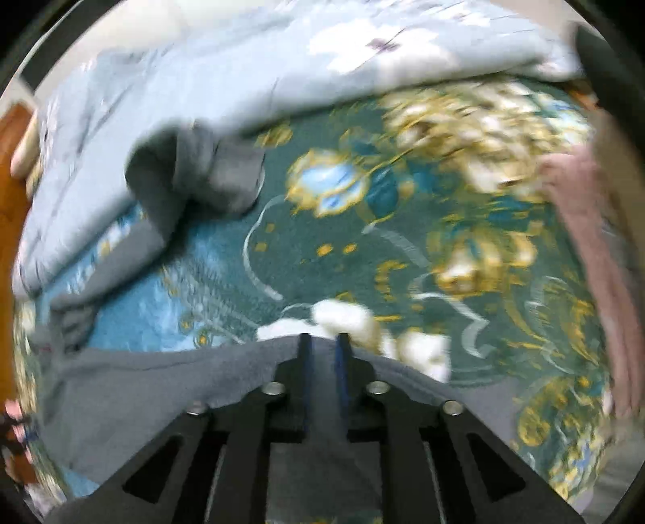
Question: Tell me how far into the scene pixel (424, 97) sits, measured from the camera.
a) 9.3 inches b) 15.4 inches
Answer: a)

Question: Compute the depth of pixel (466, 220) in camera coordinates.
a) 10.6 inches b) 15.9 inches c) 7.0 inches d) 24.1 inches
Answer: c)

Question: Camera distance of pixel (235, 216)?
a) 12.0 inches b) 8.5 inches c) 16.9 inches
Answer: b)

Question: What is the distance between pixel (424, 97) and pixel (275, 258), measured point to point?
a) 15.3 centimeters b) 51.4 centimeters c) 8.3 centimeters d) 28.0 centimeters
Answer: d)

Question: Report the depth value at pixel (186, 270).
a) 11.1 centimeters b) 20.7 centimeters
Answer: b)

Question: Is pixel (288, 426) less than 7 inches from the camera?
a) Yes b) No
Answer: a)

